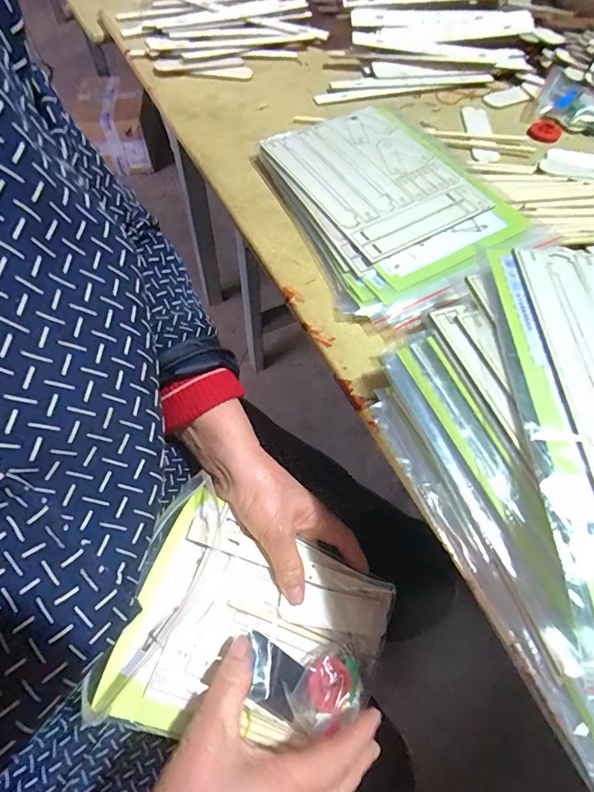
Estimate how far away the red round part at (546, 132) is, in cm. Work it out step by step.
Endpoints: (526, 131), (563, 131)
Physical span: about 4.1 cm
Span in the image = 563 - 526 = 37 px
Focal length: about 410 px
Distance = focal length * physical span / span in the image = 410 * 4.1 / 37 = 45.4 cm
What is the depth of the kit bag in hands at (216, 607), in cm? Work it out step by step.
Endpoints: (204, 475), (88, 723)
Physical span: about 19.8 cm
Span in the image = sqrt((204 - 88)^2 + (723 - 475)^2) = 274 px
Distance = focal length * physical span / span in the image = 410 * 19.8 / 274 = 29.6 cm
